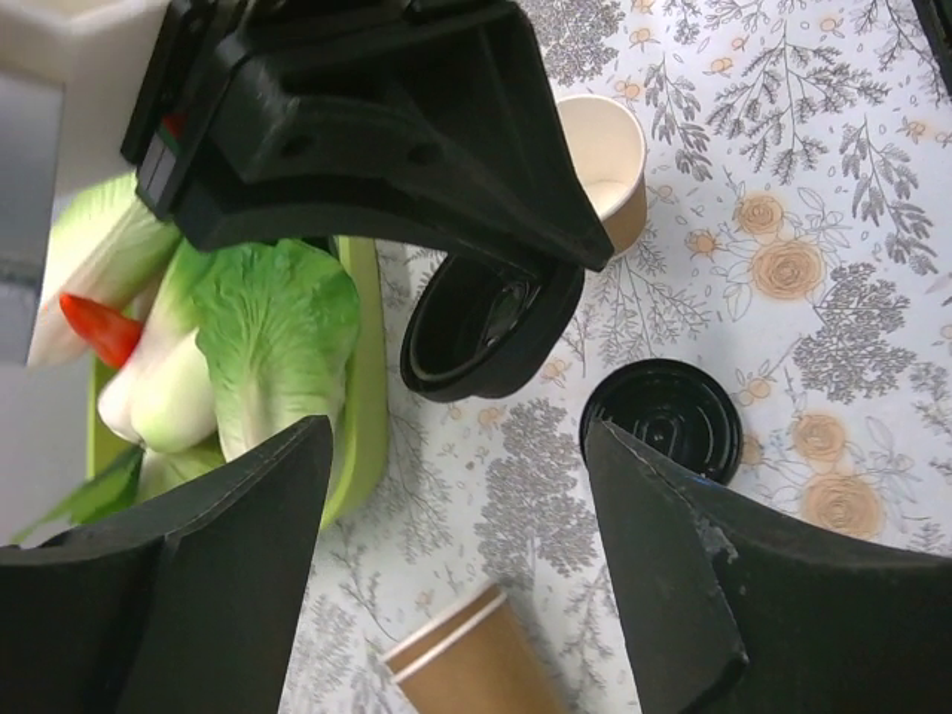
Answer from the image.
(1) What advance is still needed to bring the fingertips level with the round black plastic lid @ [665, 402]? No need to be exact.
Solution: Roughly 12 cm.
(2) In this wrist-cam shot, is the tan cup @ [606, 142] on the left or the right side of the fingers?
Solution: Hmm, right.
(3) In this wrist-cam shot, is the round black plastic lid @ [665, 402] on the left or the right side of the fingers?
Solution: Looks like right.
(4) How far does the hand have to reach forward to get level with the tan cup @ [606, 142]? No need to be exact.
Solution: 27 cm from the fingertips.
